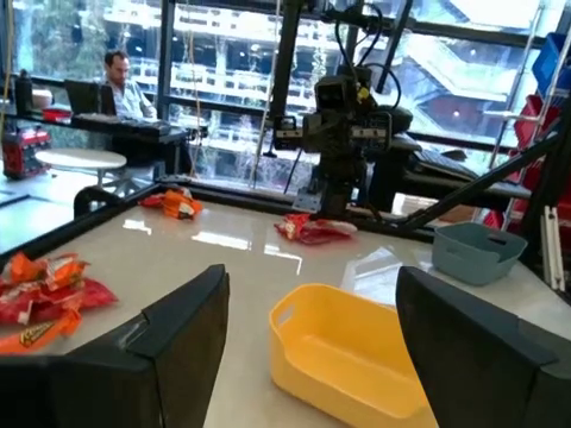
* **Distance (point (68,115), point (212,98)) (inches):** 56.2
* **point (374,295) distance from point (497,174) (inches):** 15.2
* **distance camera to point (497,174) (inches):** 28.4
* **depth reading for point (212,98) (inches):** 133.1
